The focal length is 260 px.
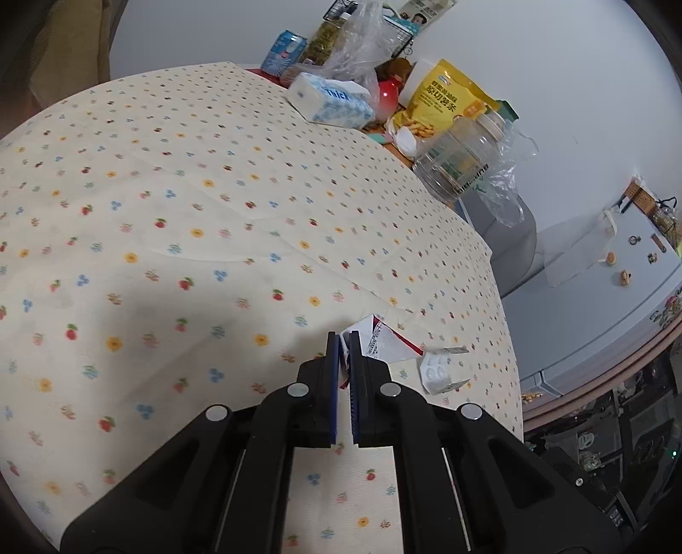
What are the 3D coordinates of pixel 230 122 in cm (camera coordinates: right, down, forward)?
(-12.2, -16.7, 23.8)

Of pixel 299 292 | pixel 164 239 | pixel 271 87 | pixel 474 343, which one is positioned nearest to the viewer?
pixel 164 239

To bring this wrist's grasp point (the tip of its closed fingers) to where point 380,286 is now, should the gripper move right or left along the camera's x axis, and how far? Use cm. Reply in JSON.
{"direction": "right", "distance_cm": 3.4}

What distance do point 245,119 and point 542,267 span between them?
53.79 inches

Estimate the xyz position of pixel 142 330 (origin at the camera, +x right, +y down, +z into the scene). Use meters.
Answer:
(-0.096, 0.028, 0.099)

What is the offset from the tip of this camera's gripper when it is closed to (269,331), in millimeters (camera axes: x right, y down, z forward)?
(-40, -2, 12)

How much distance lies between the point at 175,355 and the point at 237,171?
16.0 centimetres

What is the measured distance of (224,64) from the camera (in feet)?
1.121

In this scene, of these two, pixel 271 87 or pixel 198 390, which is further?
pixel 271 87

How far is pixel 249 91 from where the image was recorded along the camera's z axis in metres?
0.319

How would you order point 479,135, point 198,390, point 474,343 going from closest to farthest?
point 198,390 < point 474,343 < point 479,135

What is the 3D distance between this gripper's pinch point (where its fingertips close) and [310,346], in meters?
0.029

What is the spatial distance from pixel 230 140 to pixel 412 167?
15.93 inches

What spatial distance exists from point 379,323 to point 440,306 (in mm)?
145

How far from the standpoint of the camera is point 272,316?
0.487 feet

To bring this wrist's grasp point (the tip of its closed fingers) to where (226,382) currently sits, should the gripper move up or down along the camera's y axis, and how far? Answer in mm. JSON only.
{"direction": "down", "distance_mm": 18}

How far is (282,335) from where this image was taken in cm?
14.5

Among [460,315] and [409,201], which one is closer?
[460,315]

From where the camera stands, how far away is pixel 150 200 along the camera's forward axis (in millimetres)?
136

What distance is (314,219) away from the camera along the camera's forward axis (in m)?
0.223

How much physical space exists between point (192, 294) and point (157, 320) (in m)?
0.025

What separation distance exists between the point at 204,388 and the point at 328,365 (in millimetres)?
65

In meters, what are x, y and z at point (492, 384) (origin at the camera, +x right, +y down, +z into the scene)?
(0.176, 0.128, 0.247)

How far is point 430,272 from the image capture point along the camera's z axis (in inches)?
11.50

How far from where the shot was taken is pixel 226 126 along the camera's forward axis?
0.755ft

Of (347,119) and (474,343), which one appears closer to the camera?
(474,343)

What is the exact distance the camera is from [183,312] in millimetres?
117
